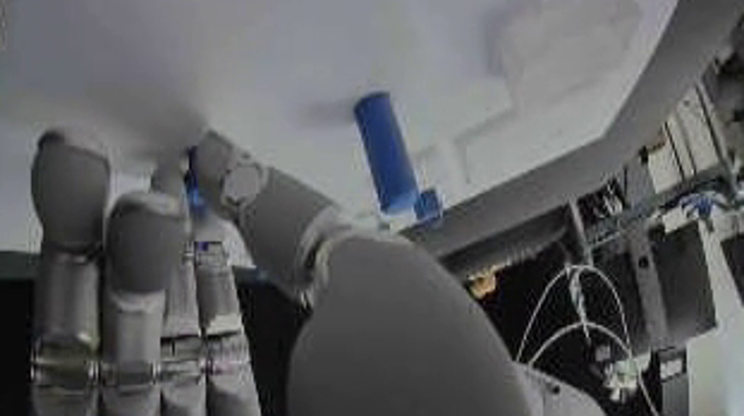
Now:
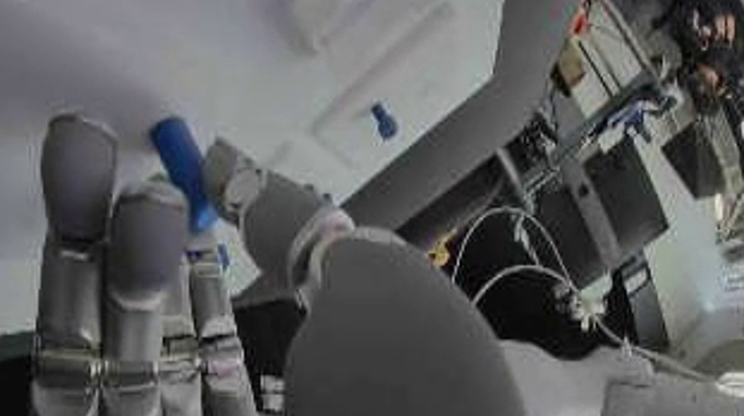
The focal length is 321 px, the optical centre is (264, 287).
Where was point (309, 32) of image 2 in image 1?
[505, 56]
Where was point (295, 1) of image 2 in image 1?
[508, 27]
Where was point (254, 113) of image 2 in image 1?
[430, 112]
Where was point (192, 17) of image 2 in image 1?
[434, 6]
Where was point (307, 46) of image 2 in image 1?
[500, 68]
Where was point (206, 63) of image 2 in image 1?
[422, 52]
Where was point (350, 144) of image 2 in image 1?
[479, 163]
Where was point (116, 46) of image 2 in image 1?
[363, 1]
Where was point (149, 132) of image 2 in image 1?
[343, 98]
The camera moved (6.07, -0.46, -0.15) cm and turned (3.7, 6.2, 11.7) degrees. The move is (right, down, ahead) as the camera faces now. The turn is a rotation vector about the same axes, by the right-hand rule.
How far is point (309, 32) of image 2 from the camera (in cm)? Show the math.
In image 1: (505, 56)
Lens distortion: too large to triangulate
Estimated depth ≈ 13.1 cm
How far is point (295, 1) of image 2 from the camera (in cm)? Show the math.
In image 1: (508, 27)
Lens distortion: too large to triangulate
Estimated depth ≈ 11.4 cm
